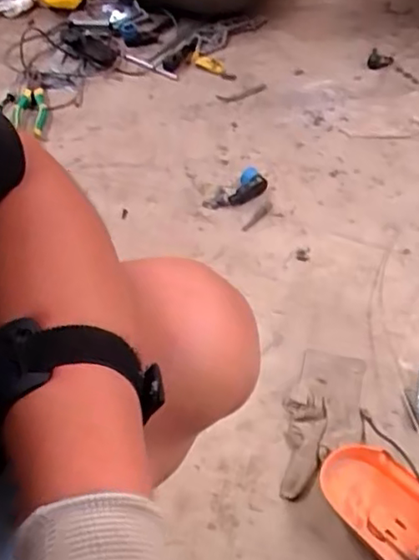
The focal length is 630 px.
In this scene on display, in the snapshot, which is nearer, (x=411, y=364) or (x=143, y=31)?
(x=411, y=364)

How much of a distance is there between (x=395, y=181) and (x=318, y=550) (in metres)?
0.622

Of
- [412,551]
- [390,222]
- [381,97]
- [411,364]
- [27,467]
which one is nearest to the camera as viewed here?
[27,467]

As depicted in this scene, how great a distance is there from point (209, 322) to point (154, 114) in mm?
888

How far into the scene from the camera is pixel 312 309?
0.903 meters

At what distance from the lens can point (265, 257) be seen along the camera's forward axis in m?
0.961

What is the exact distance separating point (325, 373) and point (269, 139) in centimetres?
48.9

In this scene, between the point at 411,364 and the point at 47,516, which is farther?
the point at 411,364

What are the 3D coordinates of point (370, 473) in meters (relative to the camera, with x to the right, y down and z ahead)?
(0.183, 0.222, 0.725)

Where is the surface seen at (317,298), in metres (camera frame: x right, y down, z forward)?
(0.154, 0.028, 0.915)

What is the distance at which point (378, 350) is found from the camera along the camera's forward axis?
2.818 feet

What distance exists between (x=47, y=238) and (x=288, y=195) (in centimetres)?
79.9

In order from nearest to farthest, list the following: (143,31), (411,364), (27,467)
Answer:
(27,467), (411,364), (143,31)

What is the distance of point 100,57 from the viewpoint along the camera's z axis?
1278mm

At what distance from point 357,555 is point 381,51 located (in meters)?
1.007

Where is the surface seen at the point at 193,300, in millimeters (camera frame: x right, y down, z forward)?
(-9, 12, 349)

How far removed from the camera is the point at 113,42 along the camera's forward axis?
1.293 m

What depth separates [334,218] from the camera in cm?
101.6

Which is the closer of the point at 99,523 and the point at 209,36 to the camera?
the point at 99,523

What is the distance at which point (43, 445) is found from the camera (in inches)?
9.08

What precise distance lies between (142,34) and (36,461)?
1255 mm

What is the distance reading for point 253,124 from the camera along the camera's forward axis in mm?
1171

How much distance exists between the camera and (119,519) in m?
0.203
